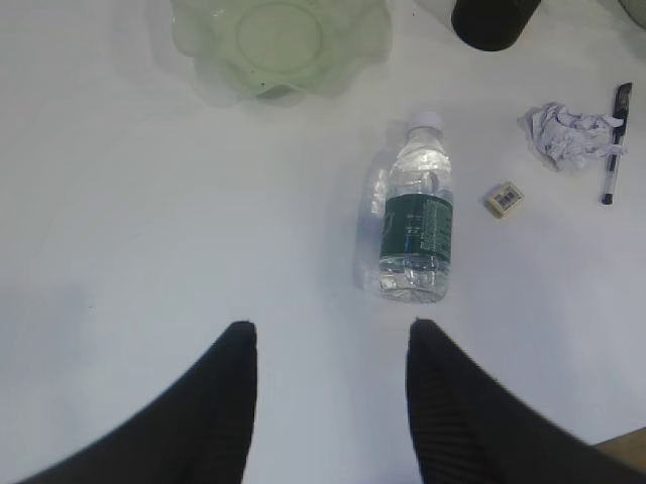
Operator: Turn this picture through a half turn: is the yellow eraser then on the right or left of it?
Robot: left
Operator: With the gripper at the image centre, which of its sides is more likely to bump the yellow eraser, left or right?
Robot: right
